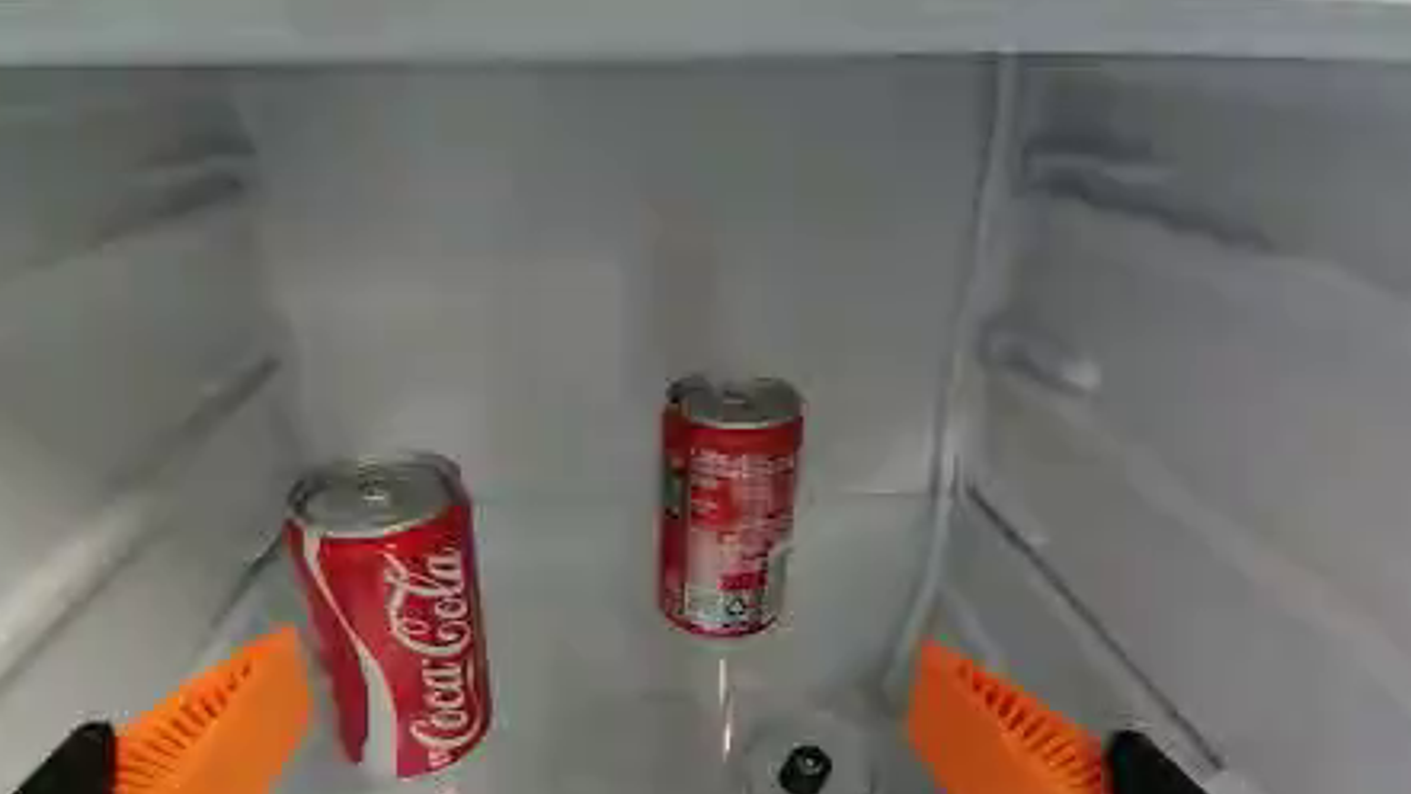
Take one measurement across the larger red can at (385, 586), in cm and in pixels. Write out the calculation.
Actual span ≈ 11.2 cm
Edge pixels: (372, 462), (407, 777)
Span in pixels = √((407 − 372)² + (777 − 462)²) = 317 px
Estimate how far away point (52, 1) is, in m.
0.104
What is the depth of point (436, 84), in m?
0.356
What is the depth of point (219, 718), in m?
0.141
